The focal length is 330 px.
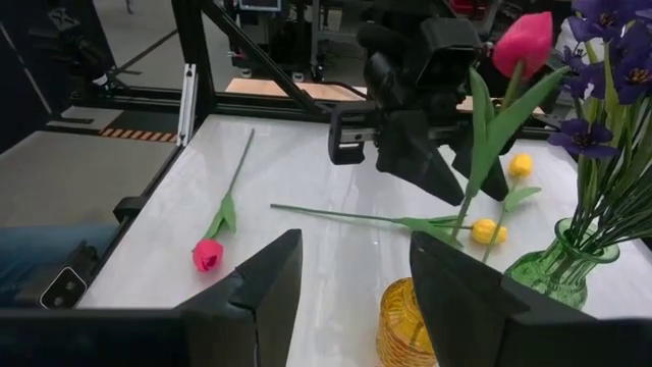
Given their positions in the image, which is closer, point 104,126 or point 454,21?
point 454,21

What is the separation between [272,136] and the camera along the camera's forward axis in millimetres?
616

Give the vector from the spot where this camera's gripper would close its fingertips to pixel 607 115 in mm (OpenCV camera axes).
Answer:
(152, -59, 81)

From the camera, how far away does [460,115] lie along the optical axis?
28.6 centimetres

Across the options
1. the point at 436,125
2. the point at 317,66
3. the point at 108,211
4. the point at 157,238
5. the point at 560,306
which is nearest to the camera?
the point at 560,306

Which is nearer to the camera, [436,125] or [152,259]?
[436,125]

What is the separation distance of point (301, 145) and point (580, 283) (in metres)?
0.44

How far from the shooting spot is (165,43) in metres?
3.21

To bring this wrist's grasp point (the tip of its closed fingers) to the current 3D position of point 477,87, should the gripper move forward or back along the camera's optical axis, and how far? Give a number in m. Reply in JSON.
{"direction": "forward", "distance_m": 0.122}

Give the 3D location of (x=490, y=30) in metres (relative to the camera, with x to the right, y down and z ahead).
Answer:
(1.407, -1.340, 2.829)

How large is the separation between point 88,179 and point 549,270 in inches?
79.95

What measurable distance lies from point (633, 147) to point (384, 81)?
17.8 cm

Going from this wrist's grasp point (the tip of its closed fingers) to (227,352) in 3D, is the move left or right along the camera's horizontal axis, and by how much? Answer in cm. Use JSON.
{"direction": "left", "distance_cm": 2.4}

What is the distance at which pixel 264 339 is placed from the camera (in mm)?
62

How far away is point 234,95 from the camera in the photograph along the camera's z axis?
0.70 metres

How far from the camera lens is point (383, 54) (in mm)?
310

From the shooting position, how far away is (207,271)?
391 millimetres

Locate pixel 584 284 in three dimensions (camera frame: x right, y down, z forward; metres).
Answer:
(0.238, 0.092, 0.303)

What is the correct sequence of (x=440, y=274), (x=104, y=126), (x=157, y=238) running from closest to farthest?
1. (x=440, y=274)
2. (x=157, y=238)
3. (x=104, y=126)

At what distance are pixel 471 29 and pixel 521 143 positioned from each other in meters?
0.47

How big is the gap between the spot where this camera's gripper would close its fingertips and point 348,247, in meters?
0.33

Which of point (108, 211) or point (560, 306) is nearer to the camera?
point (560, 306)

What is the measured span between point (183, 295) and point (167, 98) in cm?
47.5

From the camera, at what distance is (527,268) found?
1.087 ft

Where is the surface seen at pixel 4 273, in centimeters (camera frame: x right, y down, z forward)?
(-59.4, 16.2, 60.3)

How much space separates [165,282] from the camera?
0.38 m

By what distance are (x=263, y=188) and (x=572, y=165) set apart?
547mm
